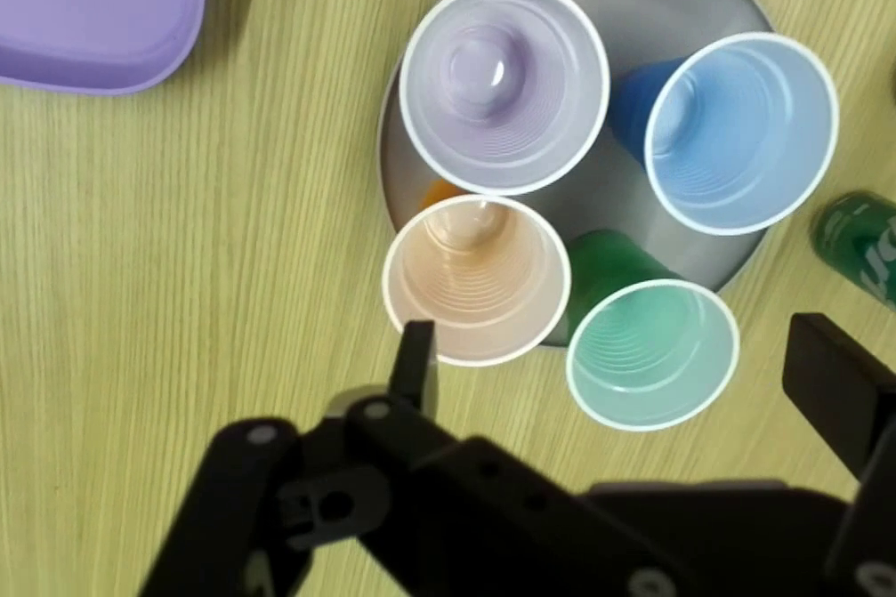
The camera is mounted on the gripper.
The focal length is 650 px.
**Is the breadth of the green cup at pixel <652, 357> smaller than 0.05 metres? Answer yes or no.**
No

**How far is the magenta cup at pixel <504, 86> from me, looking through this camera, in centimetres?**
39.7 centimetres

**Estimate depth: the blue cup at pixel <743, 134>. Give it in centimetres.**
36.7 centimetres

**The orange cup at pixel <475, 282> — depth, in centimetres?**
39.6 centimetres

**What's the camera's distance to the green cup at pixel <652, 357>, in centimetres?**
39.4 centimetres

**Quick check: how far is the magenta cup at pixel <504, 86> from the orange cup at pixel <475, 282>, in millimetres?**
120 millimetres

